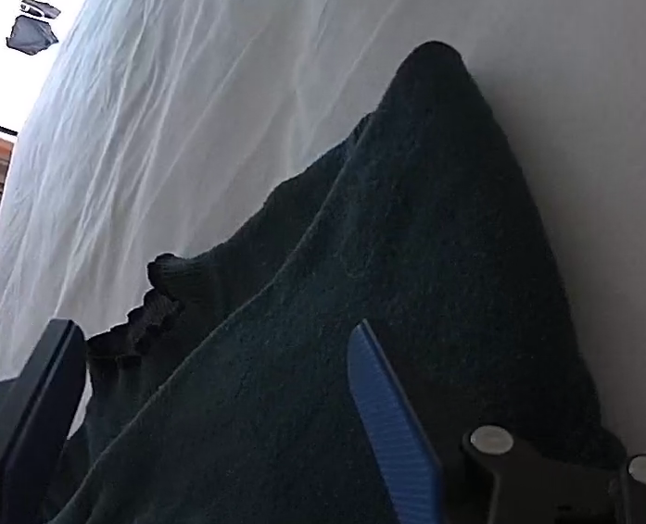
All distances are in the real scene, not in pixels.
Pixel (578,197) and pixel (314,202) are 12.2 cm apart.
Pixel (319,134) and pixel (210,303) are 10.6 cm apart.
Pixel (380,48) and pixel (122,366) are 26.3 cm apart.
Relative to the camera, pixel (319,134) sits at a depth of 27.8 cm.
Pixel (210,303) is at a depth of 30.2 cm.
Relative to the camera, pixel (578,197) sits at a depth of 15.8 cm.
